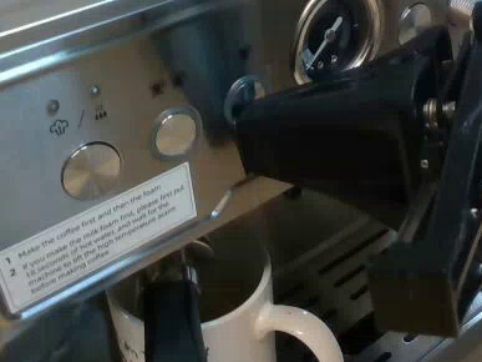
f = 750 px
If someone who confuses left with right were asked to point at the object on the left here, which would they point at, the pressure gauge at (339, 29) or the white mug at (239, 337)?
Answer: the pressure gauge
Sweeping upward from the bottom border of the picture, would the white mug at (239, 337) be reached before the pressure gauge at (339, 29)?
Answer: yes
If the white mug at (239, 337) and the pressure gauge at (339, 29) are sorted by x with reverse=True, which ends up last, the pressure gauge at (339, 29) or the white mug at (239, 337)?
Answer: the white mug
If the camera panned left, would the steel espresso machine at (145, 100)'s distance from the centre of the view grow?
Answer: no
